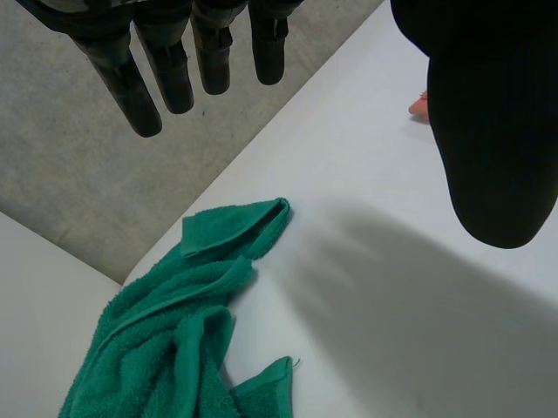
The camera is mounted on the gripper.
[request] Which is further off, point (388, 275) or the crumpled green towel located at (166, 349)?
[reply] The crumpled green towel located at (166, 349).
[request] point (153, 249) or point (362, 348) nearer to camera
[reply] Point (362, 348).
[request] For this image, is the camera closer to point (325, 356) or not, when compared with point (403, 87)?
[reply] Yes.
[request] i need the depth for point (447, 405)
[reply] 136 mm.
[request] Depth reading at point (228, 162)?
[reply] 671 mm.
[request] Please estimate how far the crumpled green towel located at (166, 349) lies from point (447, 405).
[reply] 188 mm.
